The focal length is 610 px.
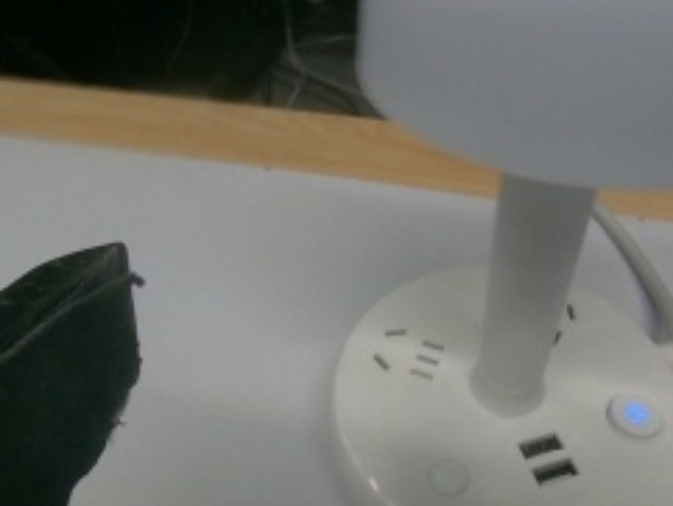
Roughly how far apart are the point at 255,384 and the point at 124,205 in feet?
0.468

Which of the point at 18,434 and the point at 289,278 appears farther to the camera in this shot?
the point at 289,278

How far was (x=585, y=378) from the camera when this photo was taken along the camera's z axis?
0.199 m

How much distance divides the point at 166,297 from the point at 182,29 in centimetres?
142.1

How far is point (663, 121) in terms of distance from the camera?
0.087m

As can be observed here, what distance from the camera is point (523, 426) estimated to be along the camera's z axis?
0.619 ft

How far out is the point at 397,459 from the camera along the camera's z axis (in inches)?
7.26

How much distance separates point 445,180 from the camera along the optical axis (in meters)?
0.348

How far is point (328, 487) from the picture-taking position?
209 mm

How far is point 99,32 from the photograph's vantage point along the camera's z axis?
4.646 feet

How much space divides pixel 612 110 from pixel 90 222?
0.288 m

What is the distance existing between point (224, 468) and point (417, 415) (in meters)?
0.073

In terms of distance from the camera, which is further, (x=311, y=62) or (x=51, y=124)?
(x=311, y=62)

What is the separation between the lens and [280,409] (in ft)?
0.764

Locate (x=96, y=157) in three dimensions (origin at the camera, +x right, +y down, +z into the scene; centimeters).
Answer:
(-14.1, -5.6, 36.4)

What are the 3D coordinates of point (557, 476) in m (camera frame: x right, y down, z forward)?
(0.065, 0.066, 0.177)

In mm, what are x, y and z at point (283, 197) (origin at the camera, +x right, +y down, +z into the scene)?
(-28, -30, 329)

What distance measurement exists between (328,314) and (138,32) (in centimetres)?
140.3

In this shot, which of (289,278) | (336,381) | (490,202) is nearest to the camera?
(336,381)

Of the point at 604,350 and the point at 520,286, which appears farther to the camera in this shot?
the point at 604,350

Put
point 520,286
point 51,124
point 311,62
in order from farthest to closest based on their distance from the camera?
point 311,62 → point 51,124 → point 520,286

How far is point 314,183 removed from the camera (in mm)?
336

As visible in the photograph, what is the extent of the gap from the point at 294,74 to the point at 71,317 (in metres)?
1.689
